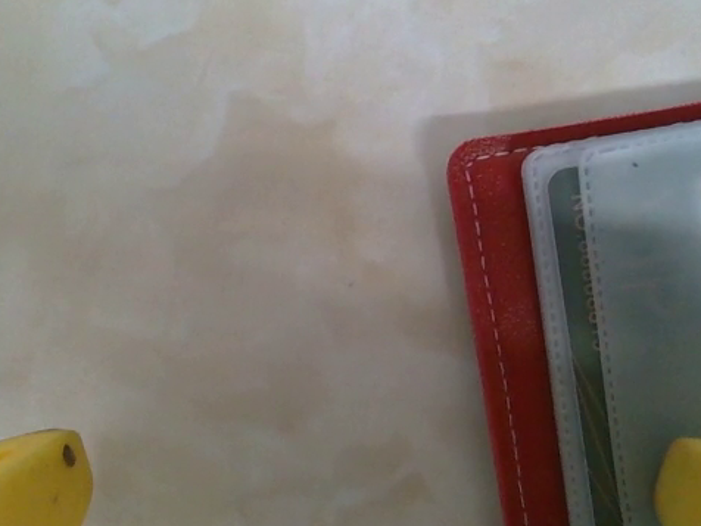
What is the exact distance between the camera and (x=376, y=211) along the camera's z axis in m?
0.10

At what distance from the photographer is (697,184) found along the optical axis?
0.282 feet

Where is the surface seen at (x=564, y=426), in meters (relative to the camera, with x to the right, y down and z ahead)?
(0.034, 0.026, 0.091)

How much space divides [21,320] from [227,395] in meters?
0.04

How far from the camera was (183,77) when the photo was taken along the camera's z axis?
106 millimetres

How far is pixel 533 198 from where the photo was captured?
0.291 feet

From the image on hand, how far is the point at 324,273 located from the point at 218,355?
2.5 cm

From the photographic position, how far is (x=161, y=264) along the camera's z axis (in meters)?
0.11

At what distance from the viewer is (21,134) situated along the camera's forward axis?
0.11m

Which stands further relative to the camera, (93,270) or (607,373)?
(93,270)

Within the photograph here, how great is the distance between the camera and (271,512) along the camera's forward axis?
108 mm

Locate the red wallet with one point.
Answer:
[494,380]

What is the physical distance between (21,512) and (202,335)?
0.128ft

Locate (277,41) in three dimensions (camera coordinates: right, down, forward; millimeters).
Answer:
(-13, -40, 104)

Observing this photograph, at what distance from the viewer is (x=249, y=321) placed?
107 millimetres

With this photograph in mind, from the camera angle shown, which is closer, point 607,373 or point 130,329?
point 607,373
